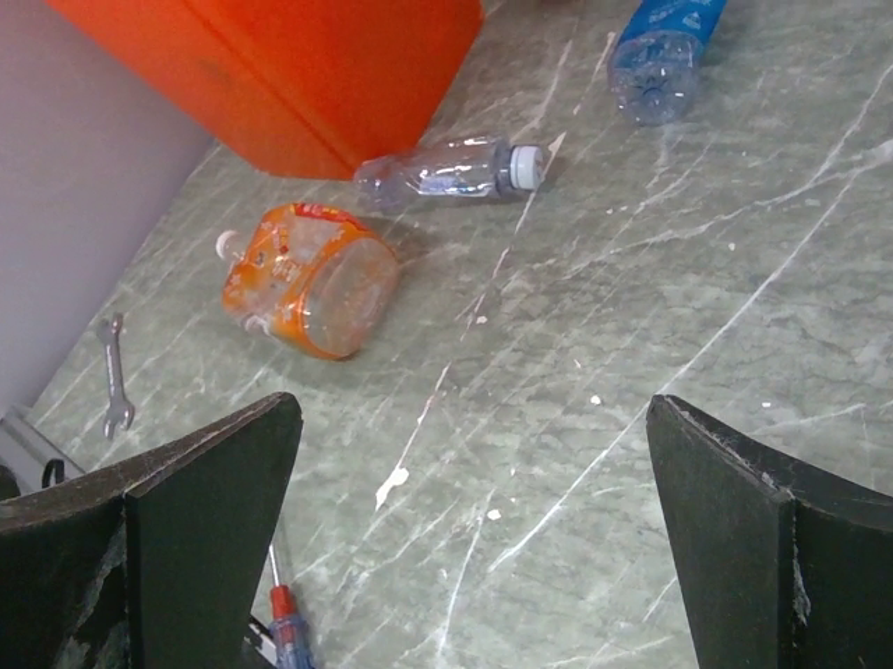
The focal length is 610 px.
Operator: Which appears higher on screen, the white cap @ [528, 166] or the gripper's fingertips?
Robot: the white cap @ [528, 166]
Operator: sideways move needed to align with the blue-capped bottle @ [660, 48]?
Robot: 123 millimeters to the right
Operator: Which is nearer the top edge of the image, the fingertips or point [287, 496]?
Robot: the fingertips
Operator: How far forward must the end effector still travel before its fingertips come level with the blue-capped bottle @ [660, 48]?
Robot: 357 millimeters
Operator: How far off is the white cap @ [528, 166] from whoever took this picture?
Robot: 452 millimeters
